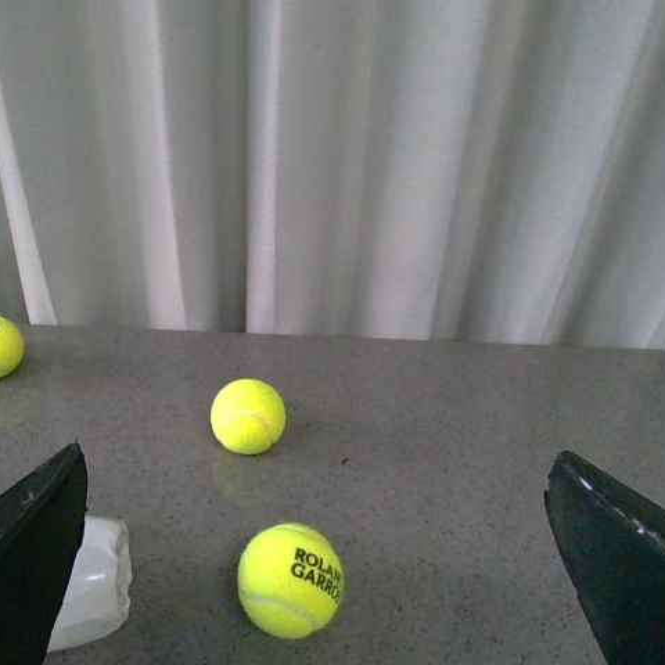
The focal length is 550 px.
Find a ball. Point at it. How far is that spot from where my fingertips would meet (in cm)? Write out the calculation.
Where the fingertips would meet: at (305, 463), depth ≈ 10.0 cm
Ball: at (291, 581), depth ≈ 33.3 cm
Ahead = object depth − fingertip depth = 33.3 − 10.0 = 23.3 cm
Right of the fingertips ≈ 1.0 cm
Down from the fingertips ≈ 12.4 cm
Distance = √(ahead² + right² + down²) = √(23.3² + 1.0² + 12.4²) = 26.4 cm
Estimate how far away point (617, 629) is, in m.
0.08
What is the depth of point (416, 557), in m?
0.42
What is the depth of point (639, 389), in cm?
63.0
